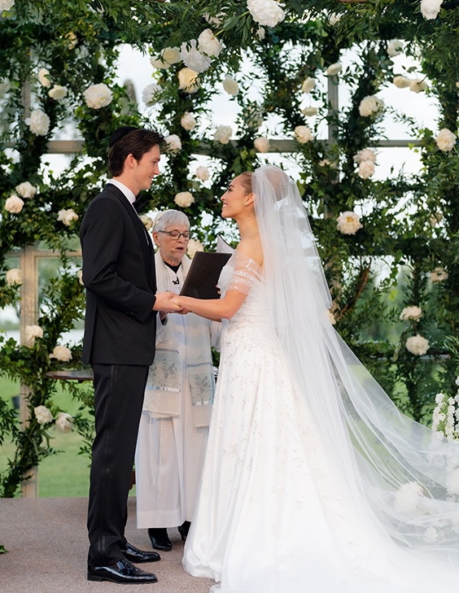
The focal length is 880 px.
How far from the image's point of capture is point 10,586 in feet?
11.3

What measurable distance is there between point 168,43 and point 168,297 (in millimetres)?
1105

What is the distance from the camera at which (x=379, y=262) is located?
5.73 meters

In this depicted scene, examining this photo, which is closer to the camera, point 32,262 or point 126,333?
point 126,333

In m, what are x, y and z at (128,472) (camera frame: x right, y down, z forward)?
(-0.40, 0.69, 3.47)

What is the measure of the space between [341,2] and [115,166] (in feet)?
3.98

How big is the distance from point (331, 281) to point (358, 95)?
1.23 m

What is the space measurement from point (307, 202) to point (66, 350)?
1.82 meters

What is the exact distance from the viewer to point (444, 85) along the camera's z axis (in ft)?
15.0

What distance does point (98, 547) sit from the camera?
3452 mm

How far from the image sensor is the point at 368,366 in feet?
18.4

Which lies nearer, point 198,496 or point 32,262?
point 198,496

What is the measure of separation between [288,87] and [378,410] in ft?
9.21

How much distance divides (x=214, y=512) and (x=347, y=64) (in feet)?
11.1

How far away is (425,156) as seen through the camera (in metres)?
5.62

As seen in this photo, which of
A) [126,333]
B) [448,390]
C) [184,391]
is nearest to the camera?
[126,333]

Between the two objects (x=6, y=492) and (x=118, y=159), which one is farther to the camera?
(x=6, y=492)

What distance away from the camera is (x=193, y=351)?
426 centimetres

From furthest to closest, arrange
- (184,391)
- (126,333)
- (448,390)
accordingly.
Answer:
(448,390), (184,391), (126,333)

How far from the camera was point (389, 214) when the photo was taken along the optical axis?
18.4 feet

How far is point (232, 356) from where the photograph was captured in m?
3.75

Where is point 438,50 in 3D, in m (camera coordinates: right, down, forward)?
(0.92, -1.08, 3.93)

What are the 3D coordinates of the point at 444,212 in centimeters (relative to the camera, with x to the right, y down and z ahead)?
(138, -54, 569)
